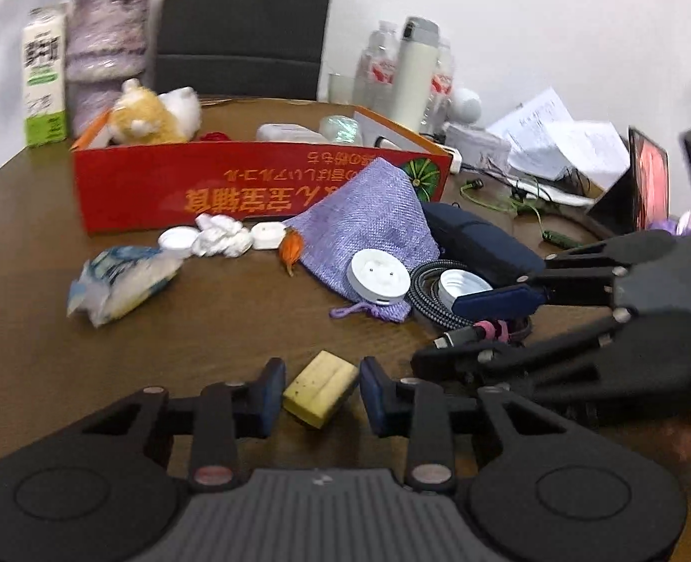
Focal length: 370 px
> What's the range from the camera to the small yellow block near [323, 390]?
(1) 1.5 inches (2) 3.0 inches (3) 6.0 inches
3
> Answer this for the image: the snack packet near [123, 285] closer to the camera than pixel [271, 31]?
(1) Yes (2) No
1
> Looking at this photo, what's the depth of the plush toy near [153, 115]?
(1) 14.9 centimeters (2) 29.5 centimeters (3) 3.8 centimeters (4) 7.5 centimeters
2
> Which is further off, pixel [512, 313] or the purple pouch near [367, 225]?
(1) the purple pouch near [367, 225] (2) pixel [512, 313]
1
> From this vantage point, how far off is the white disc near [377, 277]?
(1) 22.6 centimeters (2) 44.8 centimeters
1
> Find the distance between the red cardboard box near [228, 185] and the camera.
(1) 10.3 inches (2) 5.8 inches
1
